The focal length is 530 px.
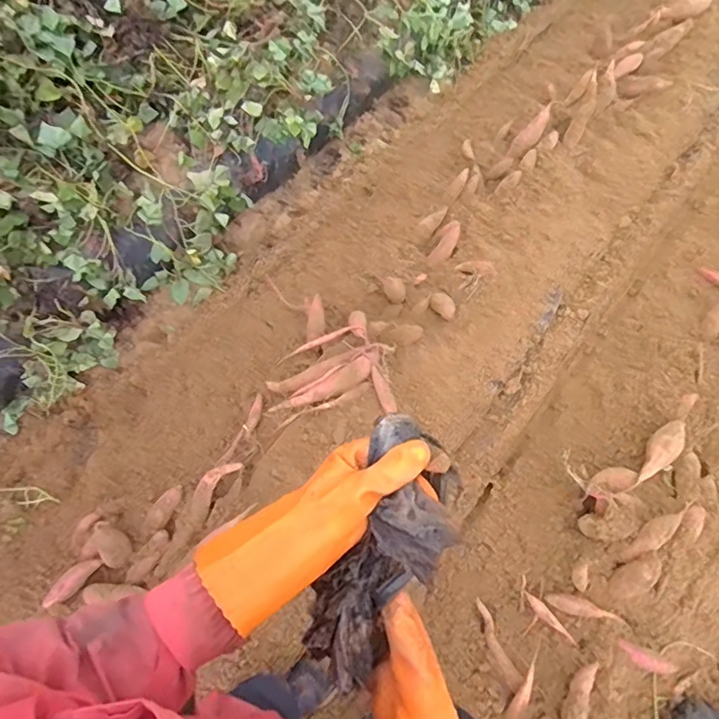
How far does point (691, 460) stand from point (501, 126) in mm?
1282

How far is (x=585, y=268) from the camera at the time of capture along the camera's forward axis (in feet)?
5.642

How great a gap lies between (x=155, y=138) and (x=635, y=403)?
1597mm

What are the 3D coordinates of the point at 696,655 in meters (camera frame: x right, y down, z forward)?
(0.807, 0.710, 1.267)

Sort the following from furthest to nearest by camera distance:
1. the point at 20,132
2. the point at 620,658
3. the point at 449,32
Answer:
the point at 449,32
the point at 20,132
the point at 620,658

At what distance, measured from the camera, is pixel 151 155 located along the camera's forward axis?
59.75 inches

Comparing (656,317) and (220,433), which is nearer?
(220,433)

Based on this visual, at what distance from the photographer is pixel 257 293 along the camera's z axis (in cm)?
162.5

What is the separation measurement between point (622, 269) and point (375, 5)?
1.286 meters

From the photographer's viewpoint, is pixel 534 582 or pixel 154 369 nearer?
pixel 534 582

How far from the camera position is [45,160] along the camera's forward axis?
4.467ft

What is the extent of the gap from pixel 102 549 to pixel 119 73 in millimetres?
1327

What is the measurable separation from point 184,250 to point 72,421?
56.9 cm

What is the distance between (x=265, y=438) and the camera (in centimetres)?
134.3

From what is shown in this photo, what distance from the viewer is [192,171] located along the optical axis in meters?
1.557

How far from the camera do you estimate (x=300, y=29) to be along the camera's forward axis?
1754mm

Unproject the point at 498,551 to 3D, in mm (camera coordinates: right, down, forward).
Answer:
(355, 488, 1346)

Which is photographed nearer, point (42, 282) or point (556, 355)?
point (42, 282)

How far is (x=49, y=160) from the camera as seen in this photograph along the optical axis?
1.370 meters

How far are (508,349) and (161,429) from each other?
101.2 centimetres

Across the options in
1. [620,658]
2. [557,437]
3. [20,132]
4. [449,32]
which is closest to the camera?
[620,658]

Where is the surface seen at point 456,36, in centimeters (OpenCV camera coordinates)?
(38.3, -128.3, 210.0)

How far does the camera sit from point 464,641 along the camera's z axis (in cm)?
129.0
